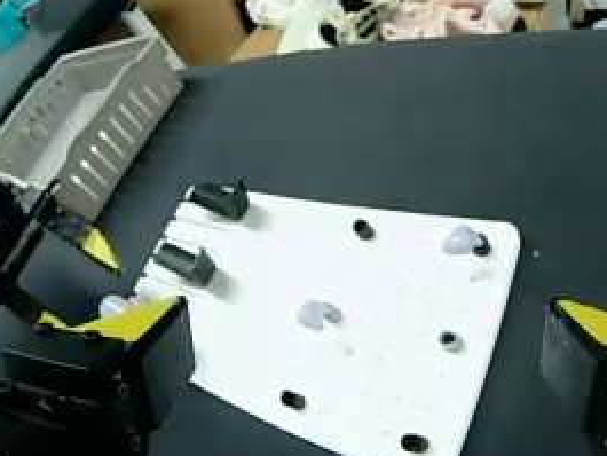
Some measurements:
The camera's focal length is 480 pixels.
The surface at <598, 372> is less than 4.4 cm from camera, true? (Y/N) -> N
Please tell me the depth of the surface at <569, 360> as seen from the camera. Reply in plain English. -> Around 8.6 cm.
Using depth, how far is the surface at <259, 195> from the surface at <440, 305>? Reply in plain English. -> Around 18.3 cm.
Please give distance of the surface at <569, 360> from the surface at <221, 289>. Reply in plain English. -> Somewhere around 30.2 cm.
Is the gap between the camera and the surface at <221, 289> smaller than 49 cm? (Y/N) -> Y
Let me know the depth of the surface at <179, 280>. Reply in plain English. -> The surface at <179, 280> sits about 39.2 cm away.
Please determine whether the surface at <440, 305> is closer to the camera than the surface at <69, 237>. (Y/N) -> Y
I'd like to know the distance between the surface at <598, 372> and the surface at <179, 280>. Reply in plain English. -> My estimate is 35.5 cm.
